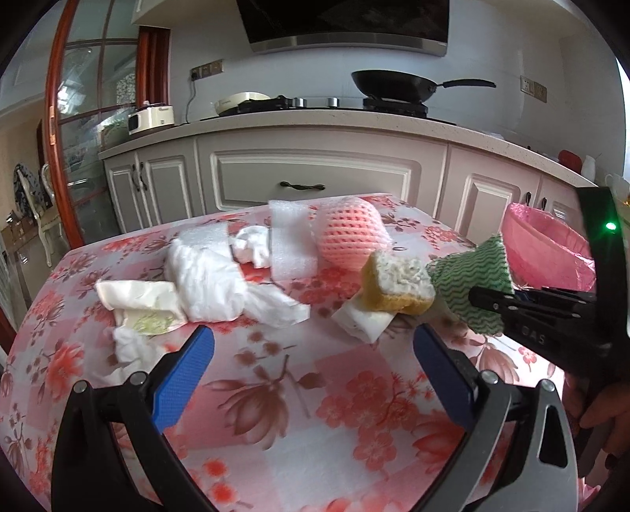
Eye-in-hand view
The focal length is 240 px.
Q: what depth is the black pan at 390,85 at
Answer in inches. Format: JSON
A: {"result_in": 22.7}
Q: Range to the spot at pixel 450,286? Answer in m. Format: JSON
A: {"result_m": 0.210}
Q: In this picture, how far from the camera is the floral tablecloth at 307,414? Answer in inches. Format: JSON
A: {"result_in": 5.8}
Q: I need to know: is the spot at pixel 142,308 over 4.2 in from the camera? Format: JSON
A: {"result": true}
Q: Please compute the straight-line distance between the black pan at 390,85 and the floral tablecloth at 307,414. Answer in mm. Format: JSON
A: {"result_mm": 809}
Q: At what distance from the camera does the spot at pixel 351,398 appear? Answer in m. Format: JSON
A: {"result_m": 0.157}
